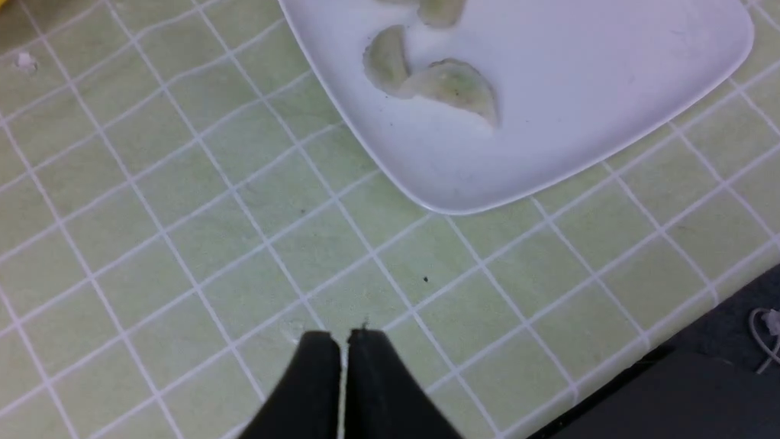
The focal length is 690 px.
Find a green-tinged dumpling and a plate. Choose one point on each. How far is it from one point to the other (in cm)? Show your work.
Green-tinged dumpling: pixel (451, 84), depth: about 39.8 cm
Plate: pixel (604, 30), depth: about 42.5 cm
Offset in the image plane: about 10.5 cm
Depth offset = 42.5 - 39.8 = 2.7 cm
Straight-line distance = sqrt(offset in the image plane^2 + depth offset^2) = sqrt(10.5^2 + 2.7^2) = 10.8 cm
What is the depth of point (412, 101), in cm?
41.5
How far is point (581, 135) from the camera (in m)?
0.406
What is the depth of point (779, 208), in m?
0.392
